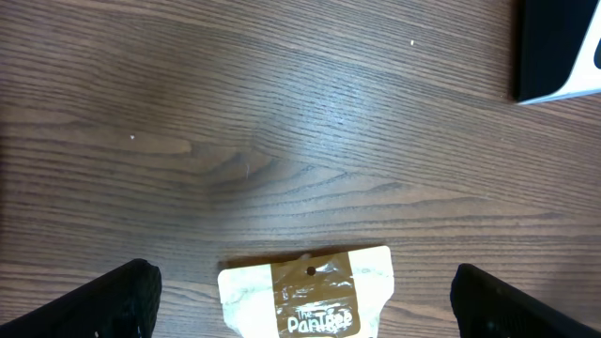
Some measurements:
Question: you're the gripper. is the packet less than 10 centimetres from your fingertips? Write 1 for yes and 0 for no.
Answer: 0

